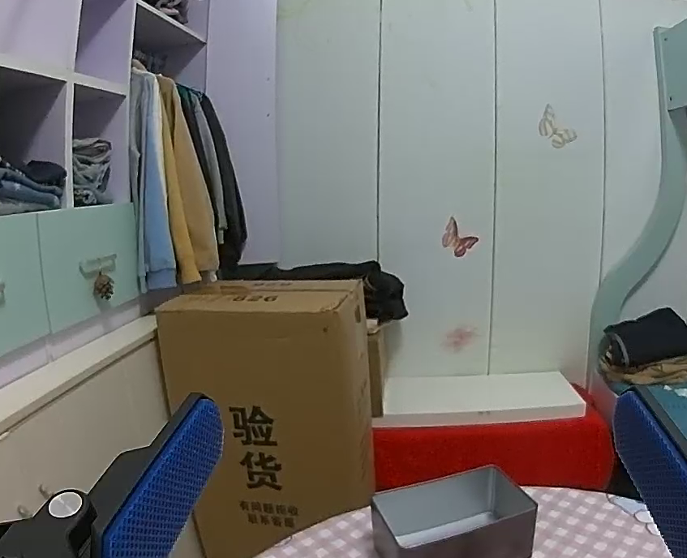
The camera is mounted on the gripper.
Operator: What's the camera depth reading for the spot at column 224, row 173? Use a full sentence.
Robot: The distance from the camera to the spot at column 224, row 173 is 155 centimeters.
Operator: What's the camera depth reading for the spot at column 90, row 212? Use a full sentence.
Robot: The distance from the camera to the spot at column 90, row 212 is 102 centimeters.
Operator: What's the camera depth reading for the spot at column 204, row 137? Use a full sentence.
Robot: The distance from the camera to the spot at column 204, row 137 is 145 centimeters.
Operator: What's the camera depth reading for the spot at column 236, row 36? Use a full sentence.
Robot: The distance from the camera to the spot at column 236, row 36 is 158 centimeters.
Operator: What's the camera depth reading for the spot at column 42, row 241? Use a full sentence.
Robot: The distance from the camera to the spot at column 42, row 241 is 86 centimeters.
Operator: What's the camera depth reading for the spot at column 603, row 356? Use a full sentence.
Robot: The distance from the camera to the spot at column 603, row 356 is 156 centimeters.
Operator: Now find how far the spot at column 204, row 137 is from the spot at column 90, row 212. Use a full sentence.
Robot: The estimated distance from the spot at column 204, row 137 to the spot at column 90, row 212 is 54 centimeters.
